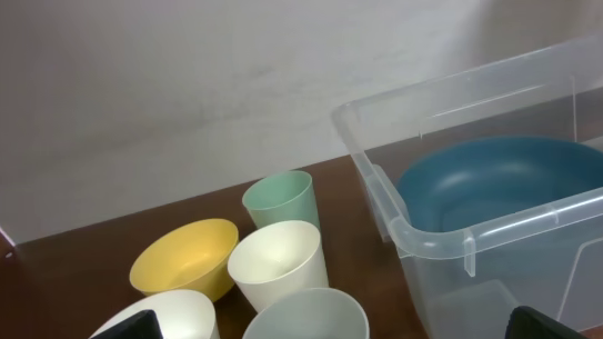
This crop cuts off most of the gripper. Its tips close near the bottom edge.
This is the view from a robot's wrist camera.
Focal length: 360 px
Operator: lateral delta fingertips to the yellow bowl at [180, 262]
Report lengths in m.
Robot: Left: 0.190 m
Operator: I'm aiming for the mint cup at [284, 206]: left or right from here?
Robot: Left
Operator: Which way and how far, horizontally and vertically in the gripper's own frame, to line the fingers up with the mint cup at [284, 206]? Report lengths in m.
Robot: Left: 0.051 m, then down: 0.082 m
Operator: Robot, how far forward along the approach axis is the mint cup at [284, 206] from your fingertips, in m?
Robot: About 0.233 m
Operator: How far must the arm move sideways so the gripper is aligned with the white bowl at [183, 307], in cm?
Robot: Left: 14.1 cm
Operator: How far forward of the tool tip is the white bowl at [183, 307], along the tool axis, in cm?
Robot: About 17.9 cm
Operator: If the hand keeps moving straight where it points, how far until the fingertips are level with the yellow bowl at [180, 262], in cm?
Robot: About 28.2 cm
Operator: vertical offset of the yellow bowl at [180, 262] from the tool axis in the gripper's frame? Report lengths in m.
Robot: Down: 0.183 m
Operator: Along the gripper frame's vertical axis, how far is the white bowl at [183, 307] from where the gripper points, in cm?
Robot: Down: 15.8 cm
